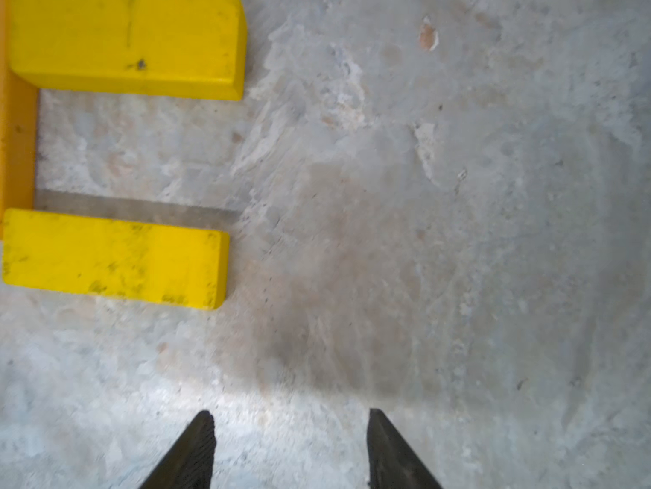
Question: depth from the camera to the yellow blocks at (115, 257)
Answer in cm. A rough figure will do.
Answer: roughly 11 centimeters

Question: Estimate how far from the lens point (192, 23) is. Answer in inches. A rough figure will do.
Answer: roughly 4 inches

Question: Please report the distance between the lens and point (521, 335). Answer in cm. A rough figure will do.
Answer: roughly 14 centimeters

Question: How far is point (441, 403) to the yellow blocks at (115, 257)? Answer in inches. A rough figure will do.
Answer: roughly 6 inches

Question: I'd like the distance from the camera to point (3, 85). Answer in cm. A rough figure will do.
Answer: roughly 10 centimeters

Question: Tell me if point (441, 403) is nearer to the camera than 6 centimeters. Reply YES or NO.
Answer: NO

